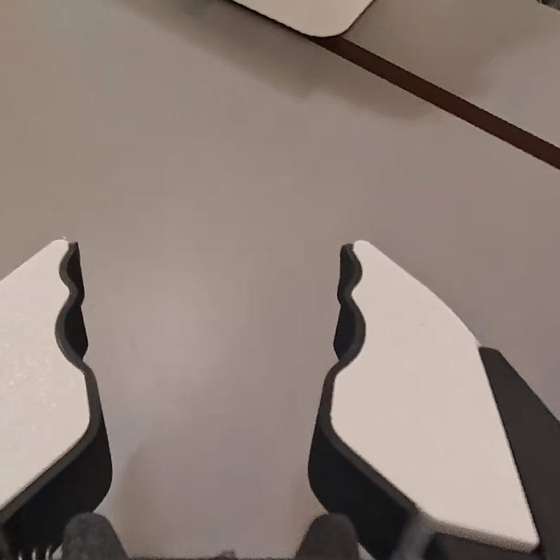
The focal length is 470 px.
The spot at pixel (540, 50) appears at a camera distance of 429 mm.
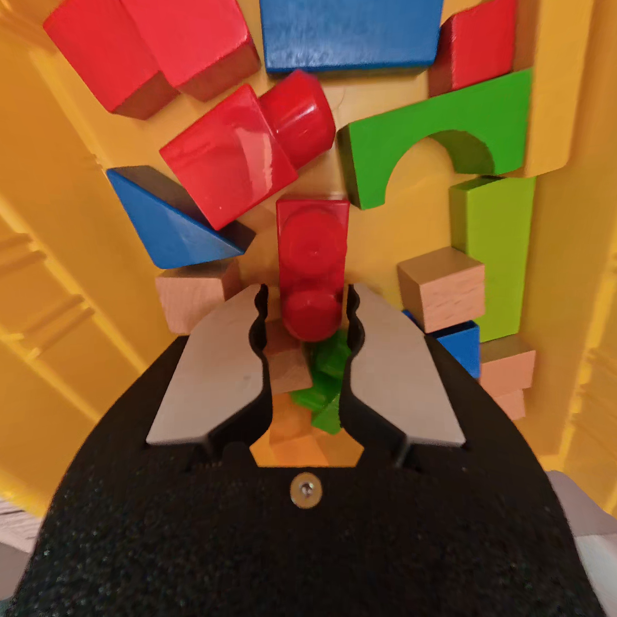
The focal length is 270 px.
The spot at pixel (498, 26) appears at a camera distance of 87 mm.
